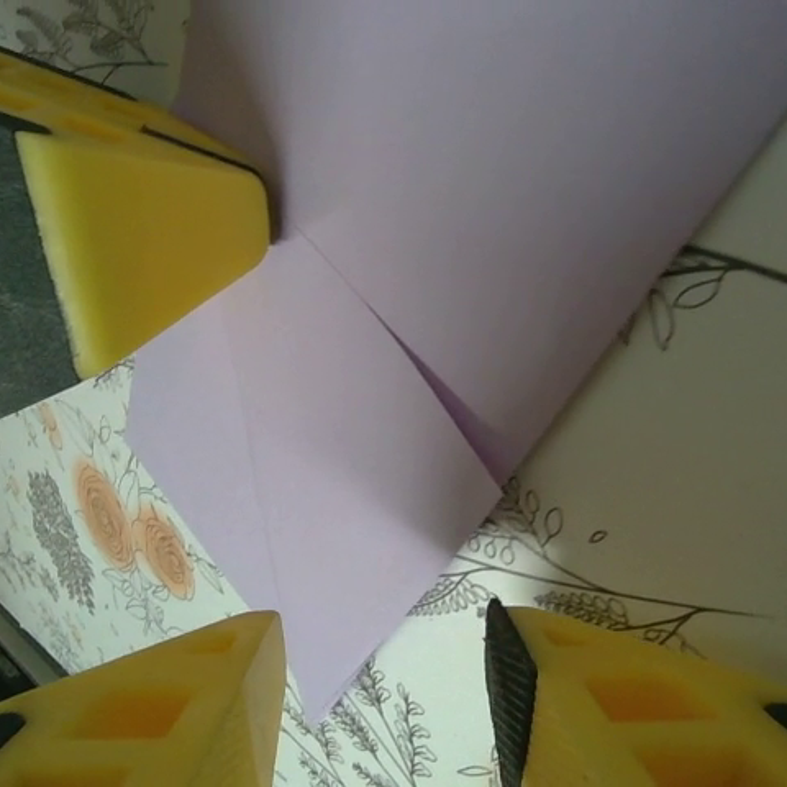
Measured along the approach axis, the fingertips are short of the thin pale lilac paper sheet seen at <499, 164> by 0.7 in.
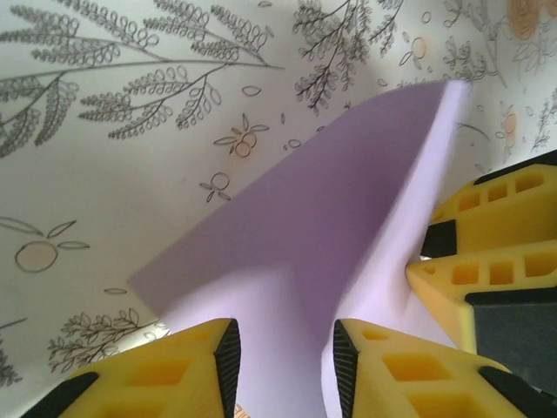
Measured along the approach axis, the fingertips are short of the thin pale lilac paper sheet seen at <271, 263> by 1.3 in.
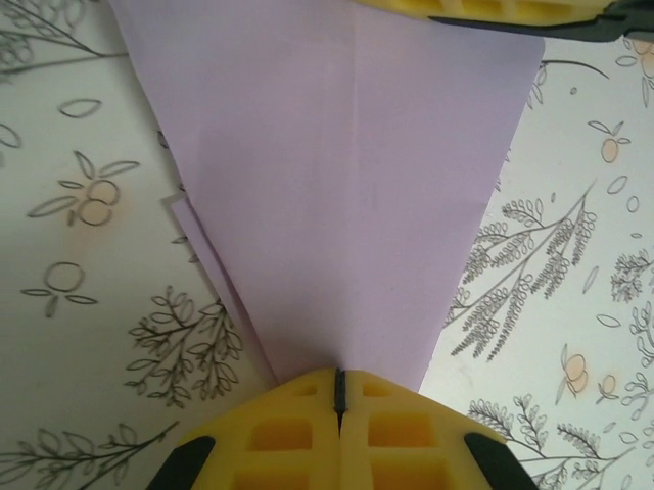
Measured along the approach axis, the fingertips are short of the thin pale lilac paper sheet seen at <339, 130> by 0.9 in.
